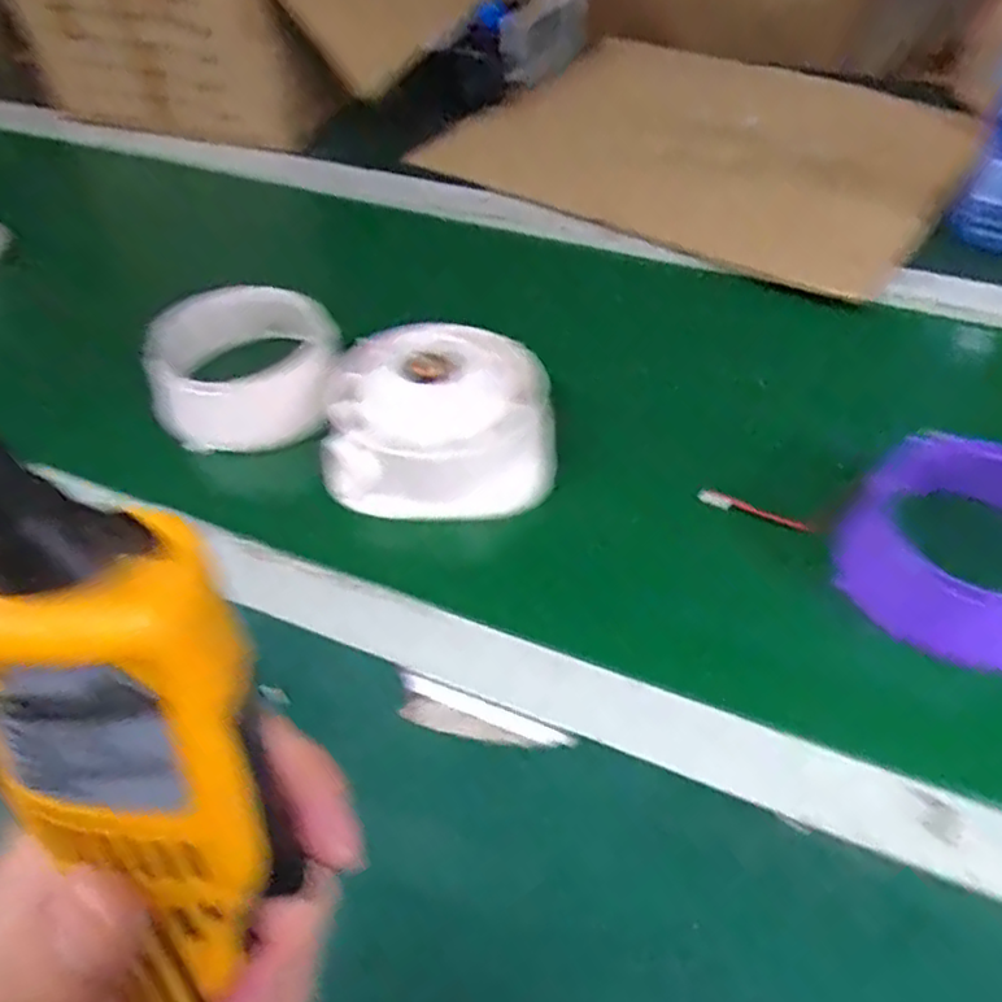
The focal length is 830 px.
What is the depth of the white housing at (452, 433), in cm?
53.0
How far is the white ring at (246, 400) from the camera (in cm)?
58.3
